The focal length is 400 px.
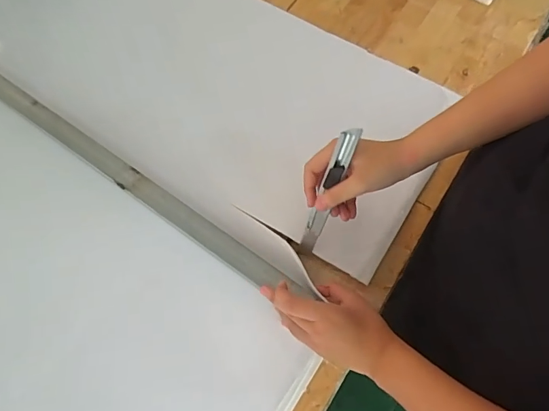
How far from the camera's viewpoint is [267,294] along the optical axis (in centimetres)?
45.0

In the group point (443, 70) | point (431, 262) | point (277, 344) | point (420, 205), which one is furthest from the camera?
point (443, 70)

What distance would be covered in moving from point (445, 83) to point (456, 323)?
14.84 inches

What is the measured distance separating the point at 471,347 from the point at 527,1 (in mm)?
589

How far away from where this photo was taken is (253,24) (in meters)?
0.619

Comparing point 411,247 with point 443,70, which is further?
point 443,70

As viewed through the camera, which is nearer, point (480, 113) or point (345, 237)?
point (480, 113)

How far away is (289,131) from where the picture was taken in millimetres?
642

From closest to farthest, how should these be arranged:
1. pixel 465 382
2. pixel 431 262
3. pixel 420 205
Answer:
pixel 465 382 → pixel 431 262 → pixel 420 205

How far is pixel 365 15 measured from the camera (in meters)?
0.639

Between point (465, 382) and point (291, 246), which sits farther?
point (291, 246)

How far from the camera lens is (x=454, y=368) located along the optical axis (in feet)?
1.185

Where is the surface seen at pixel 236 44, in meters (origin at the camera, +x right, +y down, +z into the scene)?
(-0.057, -0.241, 0.602)

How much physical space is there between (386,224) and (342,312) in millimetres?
148

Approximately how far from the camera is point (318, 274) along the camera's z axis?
494mm

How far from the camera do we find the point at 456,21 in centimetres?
63.1

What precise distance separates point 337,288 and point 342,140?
0.162 metres

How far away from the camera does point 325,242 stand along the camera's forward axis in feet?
1.591

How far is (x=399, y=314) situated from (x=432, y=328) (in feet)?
0.127

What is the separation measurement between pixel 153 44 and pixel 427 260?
479 millimetres

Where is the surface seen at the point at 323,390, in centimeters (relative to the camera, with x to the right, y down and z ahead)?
(5.4, 20.7, 45.1)

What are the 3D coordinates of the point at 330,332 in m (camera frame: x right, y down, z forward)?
(0.055, 0.124, 0.392)

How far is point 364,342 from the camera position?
0.391 meters
